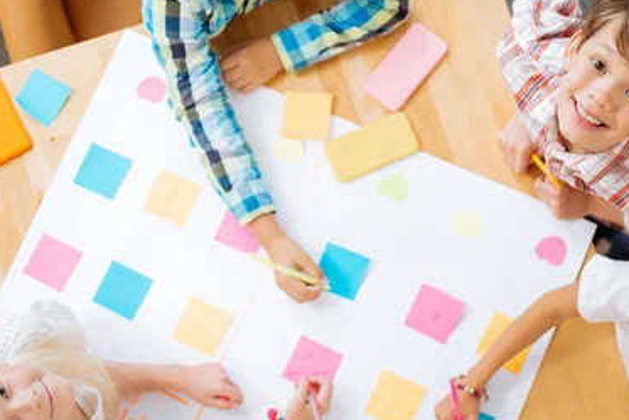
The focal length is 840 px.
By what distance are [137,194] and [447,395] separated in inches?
19.1

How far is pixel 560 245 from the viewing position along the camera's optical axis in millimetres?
1091

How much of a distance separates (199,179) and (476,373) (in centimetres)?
44

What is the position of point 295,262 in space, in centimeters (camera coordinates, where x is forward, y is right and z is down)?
(108, -2, 7)

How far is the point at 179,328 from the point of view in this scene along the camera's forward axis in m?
1.10

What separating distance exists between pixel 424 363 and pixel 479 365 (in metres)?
0.07

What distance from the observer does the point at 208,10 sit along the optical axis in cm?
111

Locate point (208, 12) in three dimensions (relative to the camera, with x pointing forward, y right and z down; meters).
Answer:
(1.12, -0.14, -0.26)

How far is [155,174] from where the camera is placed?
1144 millimetres

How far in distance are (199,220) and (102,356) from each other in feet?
0.71

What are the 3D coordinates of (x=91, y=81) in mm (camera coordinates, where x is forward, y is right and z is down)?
(1167, -309, -178)

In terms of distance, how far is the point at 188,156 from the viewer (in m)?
1.15

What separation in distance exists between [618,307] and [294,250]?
0.40 m

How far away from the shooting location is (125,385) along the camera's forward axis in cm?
106

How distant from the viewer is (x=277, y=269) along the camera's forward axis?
1.08m

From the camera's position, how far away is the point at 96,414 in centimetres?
101

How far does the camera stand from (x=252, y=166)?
3.65 ft

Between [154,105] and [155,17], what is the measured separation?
127mm
